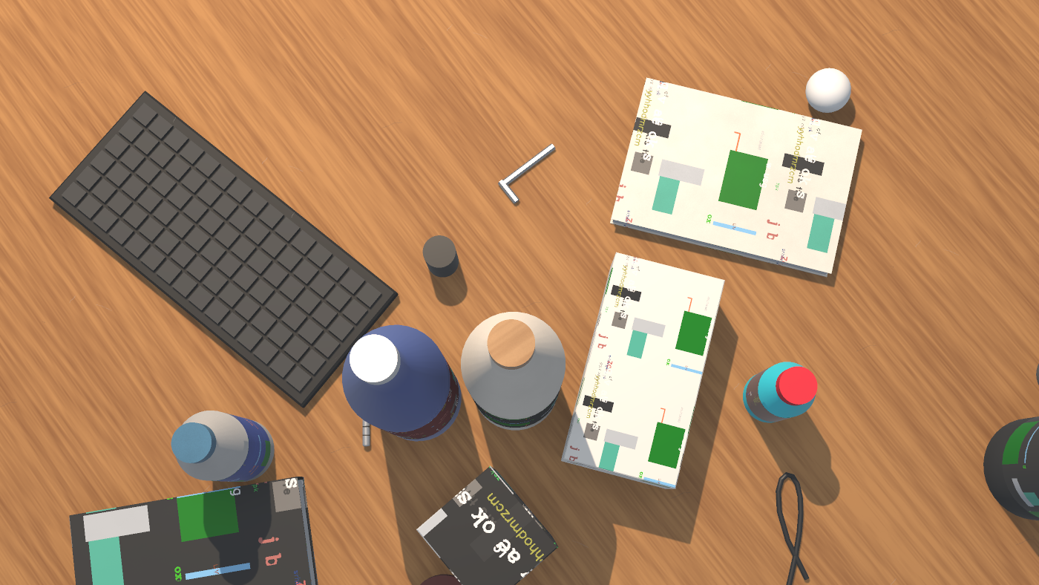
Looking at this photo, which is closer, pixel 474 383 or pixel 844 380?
pixel 474 383

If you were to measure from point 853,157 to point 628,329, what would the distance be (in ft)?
0.888

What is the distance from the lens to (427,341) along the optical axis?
817 mm

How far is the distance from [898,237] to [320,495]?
56.4cm

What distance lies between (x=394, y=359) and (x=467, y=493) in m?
0.133

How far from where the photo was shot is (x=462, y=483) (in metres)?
0.991

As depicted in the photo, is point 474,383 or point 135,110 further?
point 135,110

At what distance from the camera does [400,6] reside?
1068 mm

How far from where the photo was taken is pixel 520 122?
104.8 centimetres

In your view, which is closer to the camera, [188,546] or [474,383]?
[474,383]

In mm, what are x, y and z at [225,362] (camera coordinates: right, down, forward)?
(-262, 62, 1010)

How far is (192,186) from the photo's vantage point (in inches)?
40.20

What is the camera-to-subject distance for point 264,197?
1.022 m

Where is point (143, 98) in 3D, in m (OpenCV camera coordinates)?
(-0.343, -0.177, 1.039)

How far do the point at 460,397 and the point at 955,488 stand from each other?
0.437 metres

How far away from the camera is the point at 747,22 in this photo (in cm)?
106.3

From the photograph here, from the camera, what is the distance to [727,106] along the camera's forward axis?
1032 millimetres
